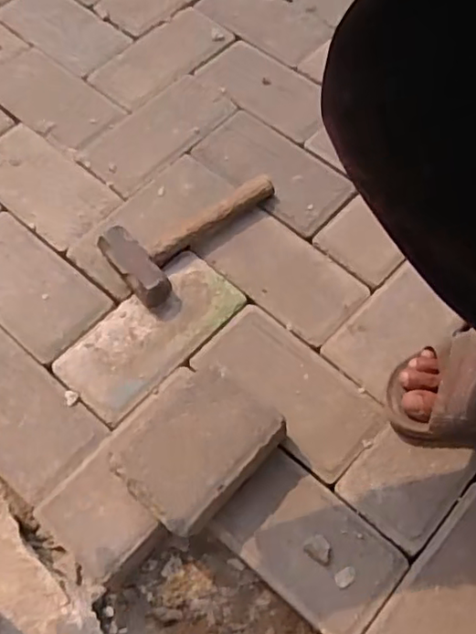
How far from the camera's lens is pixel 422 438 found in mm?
608

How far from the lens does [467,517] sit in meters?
0.574

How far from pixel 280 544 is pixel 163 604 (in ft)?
0.447

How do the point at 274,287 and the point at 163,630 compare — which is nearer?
the point at 163,630

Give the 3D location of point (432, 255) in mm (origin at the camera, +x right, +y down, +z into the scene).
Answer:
(146, -46, 441)

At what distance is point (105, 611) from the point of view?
0.619m

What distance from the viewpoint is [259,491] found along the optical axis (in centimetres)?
60.1

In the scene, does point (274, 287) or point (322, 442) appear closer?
point (322, 442)

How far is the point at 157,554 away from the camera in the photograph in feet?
2.090

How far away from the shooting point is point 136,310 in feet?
2.295

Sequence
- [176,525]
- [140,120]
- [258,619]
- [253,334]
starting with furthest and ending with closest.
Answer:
[140,120]
[253,334]
[258,619]
[176,525]

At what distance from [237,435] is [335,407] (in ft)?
0.412

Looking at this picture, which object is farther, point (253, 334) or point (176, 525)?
point (253, 334)

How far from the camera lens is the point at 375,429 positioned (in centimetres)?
62.5

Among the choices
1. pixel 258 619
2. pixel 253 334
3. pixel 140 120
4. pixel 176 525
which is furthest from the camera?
pixel 140 120

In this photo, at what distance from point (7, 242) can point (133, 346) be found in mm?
213

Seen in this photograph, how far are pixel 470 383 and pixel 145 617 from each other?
39.6cm

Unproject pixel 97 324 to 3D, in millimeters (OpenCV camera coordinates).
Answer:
(-152, 9, 702)

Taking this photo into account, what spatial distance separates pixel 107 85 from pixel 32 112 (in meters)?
0.105

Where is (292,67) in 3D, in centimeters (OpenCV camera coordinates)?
(8.1, -35.5, 87.2)

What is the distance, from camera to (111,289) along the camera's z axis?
2.344 feet

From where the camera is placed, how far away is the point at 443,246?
17.24 inches

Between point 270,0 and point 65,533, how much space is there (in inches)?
31.29
